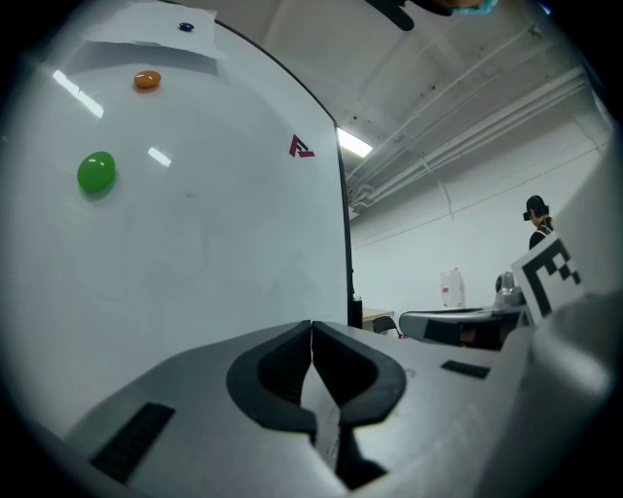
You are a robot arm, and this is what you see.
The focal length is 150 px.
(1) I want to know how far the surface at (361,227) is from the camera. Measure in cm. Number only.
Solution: 356.7
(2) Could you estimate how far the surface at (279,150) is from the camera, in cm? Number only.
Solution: 18.8
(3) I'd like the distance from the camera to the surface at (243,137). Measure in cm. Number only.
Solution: 14.2
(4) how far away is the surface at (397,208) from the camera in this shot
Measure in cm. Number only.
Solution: 266.5
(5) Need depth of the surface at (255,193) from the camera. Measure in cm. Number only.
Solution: 14.9
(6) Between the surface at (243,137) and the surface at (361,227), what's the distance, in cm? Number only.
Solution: 370.7
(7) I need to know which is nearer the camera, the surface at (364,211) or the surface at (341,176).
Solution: surface at (341,176)
